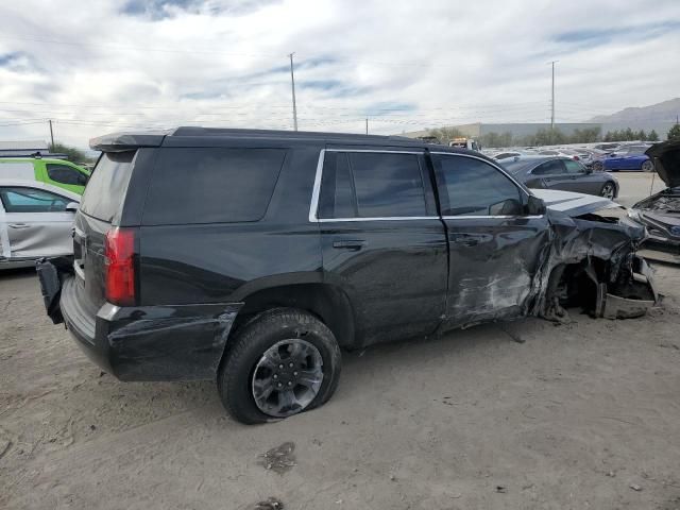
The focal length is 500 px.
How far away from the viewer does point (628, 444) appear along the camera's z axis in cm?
294

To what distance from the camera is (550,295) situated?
481 centimetres

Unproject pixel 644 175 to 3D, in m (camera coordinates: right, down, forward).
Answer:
(15.72, -4.09, 25.84)

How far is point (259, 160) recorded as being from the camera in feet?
10.3

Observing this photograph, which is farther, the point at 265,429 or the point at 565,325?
the point at 565,325

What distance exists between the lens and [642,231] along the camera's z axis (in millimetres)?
5062

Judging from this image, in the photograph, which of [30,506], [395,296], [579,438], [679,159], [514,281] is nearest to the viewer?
[30,506]

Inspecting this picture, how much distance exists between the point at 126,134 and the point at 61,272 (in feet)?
5.14

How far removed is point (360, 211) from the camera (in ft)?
11.2

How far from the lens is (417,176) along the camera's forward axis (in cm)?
375

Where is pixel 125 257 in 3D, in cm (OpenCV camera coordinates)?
(-115, 1, 270)

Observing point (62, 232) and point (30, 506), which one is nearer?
point (30, 506)

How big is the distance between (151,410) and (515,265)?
3.05m

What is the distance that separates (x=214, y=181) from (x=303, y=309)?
1.04m

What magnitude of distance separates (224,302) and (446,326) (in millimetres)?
1864

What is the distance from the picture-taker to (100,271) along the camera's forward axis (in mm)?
2871

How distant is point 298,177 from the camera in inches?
127

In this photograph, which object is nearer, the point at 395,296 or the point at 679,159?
the point at 395,296

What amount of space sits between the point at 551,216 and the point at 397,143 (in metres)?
1.79

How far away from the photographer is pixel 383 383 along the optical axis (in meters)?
3.80

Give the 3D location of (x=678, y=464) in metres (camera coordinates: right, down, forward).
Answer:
(1.85, 1.15, 2.74)

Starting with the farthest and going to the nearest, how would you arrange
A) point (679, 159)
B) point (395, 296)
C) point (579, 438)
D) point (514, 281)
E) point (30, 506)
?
point (679, 159)
point (514, 281)
point (395, 296)
point (579, 438)
point (30, 506)

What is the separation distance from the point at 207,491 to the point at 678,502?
2.36m
